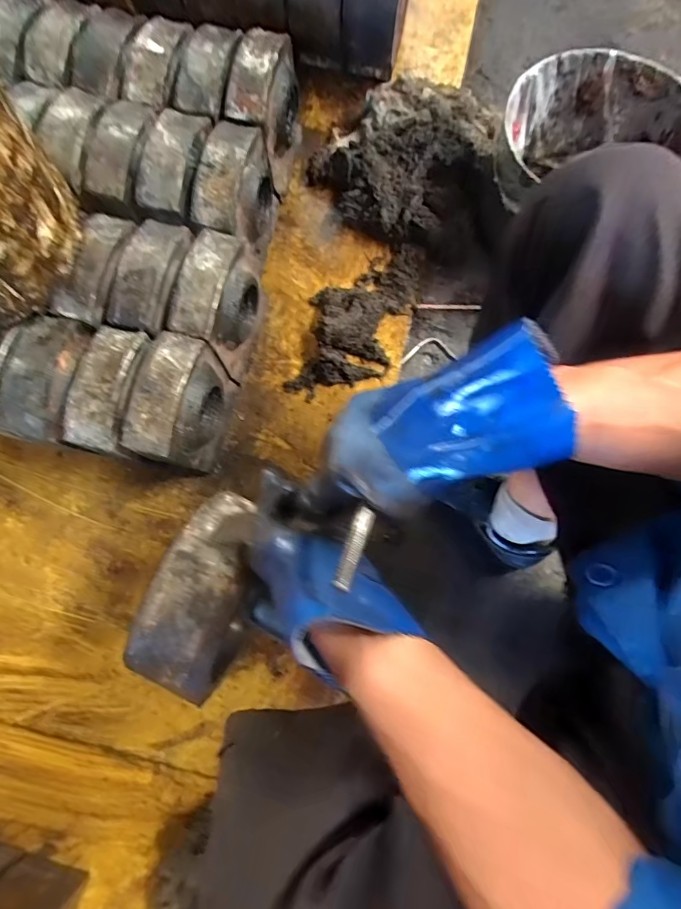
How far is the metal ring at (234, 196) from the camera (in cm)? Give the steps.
Endpoints: (259, 127), (259, 255)
Physical size ≈ 19.2 cm
Apparent size = 255 - 127 = 128 px
Focal length ≈ 460 px
Depth = focal length · physical size / apparent size = 460 · 19.2 / 128 = 69.0 cm
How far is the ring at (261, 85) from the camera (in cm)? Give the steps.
Endpoints: (288, 36), (267, 144)
Physical size ≈ 17.4 cm
Apparent size = √((288 - 267)² + (144 - 36)²) = 110 px
Depth = focal length · physical size / apparent size = 460 · 17.4 / 110 = 72.8 cm
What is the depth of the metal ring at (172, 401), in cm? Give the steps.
Endpoints: (200, 340), (159, 462)
Physical size ≈ 18.1 cm
Apparent size = √((200 - 159)² + (462 - 340)²) = 129 px
Depth = focal length · physical size / apparent size = 460 · 18.1 / 129 = 64.5 cm
